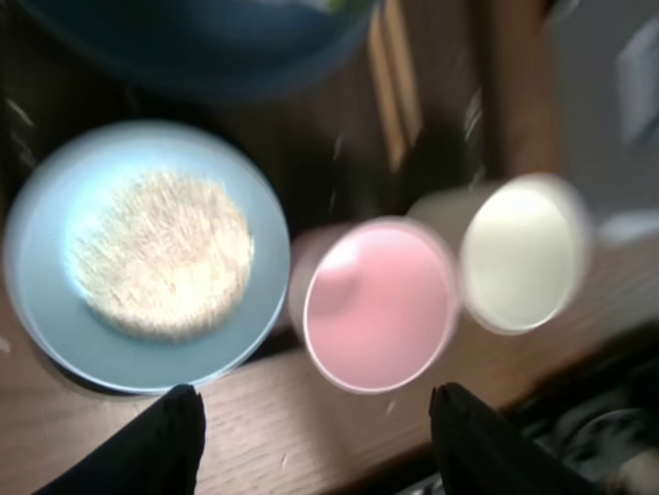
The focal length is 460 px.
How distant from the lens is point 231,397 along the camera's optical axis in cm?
26.7

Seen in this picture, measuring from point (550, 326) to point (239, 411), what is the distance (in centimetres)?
24.3

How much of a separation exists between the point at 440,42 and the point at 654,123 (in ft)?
0.458

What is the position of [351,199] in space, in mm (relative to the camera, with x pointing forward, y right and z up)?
(278, 13, 29)

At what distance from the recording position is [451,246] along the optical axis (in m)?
0.225

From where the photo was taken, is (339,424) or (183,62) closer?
(183,62)

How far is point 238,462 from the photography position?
27.4cm

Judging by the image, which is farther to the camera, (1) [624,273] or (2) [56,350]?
(1) [624,273]

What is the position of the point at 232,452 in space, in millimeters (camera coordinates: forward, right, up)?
(272, -59, -124)

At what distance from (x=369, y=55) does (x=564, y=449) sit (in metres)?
0.319

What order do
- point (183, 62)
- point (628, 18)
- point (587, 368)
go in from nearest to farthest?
point (183, 62), point (628, 18), point (587, 368)

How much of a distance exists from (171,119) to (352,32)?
10.3 centimetres

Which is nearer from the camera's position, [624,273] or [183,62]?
[183,62]

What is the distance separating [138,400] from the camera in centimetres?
24.8

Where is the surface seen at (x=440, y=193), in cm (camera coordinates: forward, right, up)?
(30.1, 7.3, 3.5)

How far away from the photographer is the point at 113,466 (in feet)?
0.205

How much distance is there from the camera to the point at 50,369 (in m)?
0.229

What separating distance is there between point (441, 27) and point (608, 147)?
0.136 meters

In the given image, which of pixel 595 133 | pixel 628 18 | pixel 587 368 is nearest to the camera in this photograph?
pixel 628 18

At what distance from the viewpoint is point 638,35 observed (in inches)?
10.72

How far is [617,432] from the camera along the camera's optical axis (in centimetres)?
36.6

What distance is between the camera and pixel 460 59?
29.5cm

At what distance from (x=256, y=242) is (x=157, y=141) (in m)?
0.075
